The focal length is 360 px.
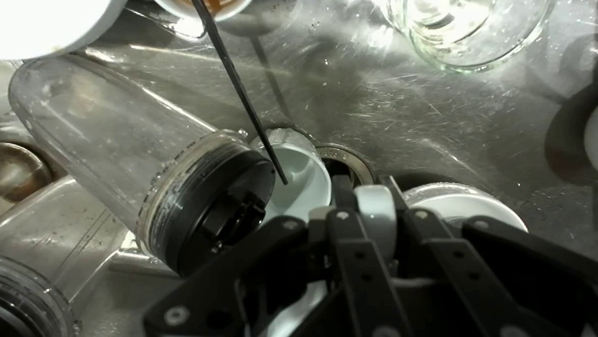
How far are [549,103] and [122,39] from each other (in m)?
0.412

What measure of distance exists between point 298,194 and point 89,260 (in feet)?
0.613

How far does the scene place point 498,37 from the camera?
0.234 m

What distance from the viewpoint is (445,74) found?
345mm

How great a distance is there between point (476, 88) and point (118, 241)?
0.362 meters

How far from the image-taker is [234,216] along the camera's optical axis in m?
0.227

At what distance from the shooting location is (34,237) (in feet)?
0.818

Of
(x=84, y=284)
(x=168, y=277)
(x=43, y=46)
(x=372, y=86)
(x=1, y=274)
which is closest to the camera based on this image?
(x=1, y=274)

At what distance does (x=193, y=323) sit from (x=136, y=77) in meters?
0.318

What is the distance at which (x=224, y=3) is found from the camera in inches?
10.25

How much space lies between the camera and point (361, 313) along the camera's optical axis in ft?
0.246

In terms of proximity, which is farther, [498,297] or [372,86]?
[372,86]

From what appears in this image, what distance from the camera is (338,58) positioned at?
0.337 meters

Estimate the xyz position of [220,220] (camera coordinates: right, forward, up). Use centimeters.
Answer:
(-4.7, 21.7, -3.1)

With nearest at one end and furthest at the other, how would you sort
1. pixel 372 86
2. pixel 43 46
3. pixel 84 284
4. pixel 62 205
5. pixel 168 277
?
pixel 43 46 → pixel 84 284 → pixel 62 205 → pixel 372 86 → pixel 168 277

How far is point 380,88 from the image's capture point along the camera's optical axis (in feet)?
1.148

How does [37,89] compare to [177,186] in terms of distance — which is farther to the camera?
[37,89]

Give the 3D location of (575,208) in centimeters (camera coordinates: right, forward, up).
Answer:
(30.9, 40.8, -4.5)

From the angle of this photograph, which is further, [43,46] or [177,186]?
[43,46]

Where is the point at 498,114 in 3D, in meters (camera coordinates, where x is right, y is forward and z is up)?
(0.198, 0.363, 0.054)

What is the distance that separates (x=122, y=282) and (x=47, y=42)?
11.16 inches

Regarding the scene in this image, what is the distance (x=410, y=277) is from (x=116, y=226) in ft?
0.899

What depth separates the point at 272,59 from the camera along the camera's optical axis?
1.109 ft
